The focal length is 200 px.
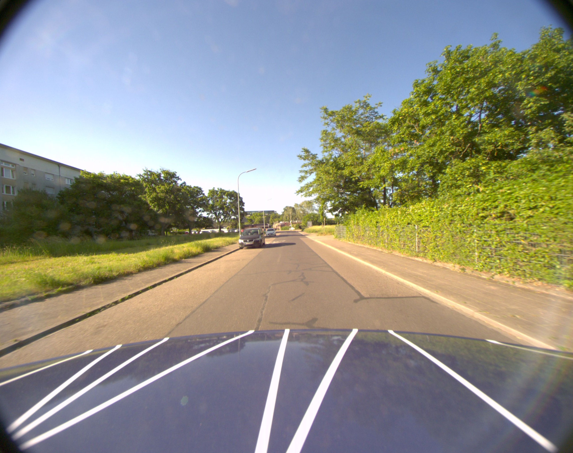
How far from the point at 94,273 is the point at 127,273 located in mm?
909

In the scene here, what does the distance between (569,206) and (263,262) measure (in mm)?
8893

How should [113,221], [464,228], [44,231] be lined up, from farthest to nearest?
1. [113,221]
2. [44,231]
3. [464,228]

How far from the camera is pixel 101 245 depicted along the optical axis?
15.0m

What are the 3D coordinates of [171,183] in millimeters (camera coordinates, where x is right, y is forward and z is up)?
(-19481, 33869, 7641)

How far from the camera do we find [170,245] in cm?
1872

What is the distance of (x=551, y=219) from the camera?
12.6 feet

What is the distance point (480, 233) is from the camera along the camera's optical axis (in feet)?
17.4

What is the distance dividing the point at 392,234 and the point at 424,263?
256 centimetres

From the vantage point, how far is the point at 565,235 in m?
3.66

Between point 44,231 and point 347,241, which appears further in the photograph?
point 44,231

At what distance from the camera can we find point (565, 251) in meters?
3.70

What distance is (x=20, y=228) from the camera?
22.5m

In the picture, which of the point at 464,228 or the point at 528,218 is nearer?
the point at 528,218

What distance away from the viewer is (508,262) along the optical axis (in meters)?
4.64

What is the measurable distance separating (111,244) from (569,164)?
23810 millimetres

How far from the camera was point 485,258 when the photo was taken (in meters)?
5.20

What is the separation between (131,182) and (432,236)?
47.6m

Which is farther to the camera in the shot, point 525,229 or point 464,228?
point 464,228

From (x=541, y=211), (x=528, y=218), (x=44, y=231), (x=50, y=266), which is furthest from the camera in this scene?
(x=44, y=231)

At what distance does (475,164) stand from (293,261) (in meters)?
8.46

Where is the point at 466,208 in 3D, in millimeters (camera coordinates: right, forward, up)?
(5162, 5819, 573)

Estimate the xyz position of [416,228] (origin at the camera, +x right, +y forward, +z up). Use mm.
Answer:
(5054, 7900, 13)
